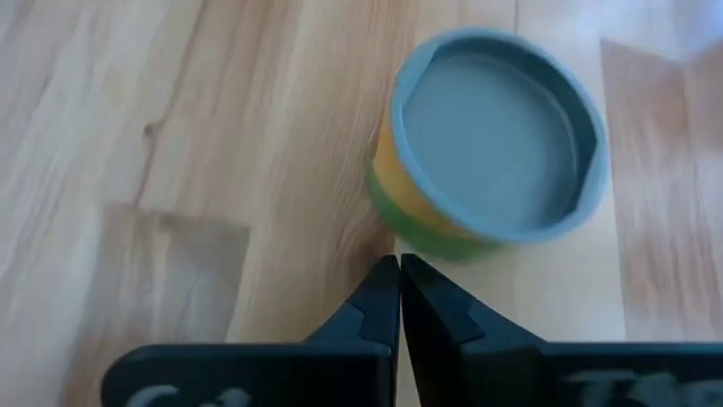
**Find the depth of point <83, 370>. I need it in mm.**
88 mm.

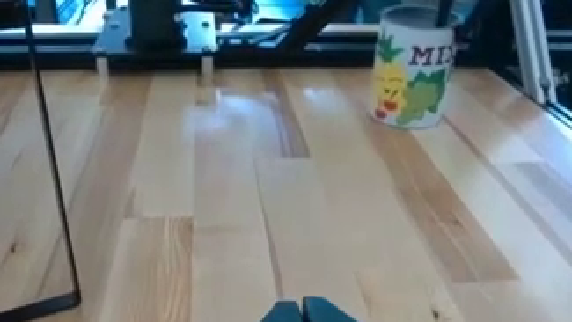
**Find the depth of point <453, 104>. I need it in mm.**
543 mm.

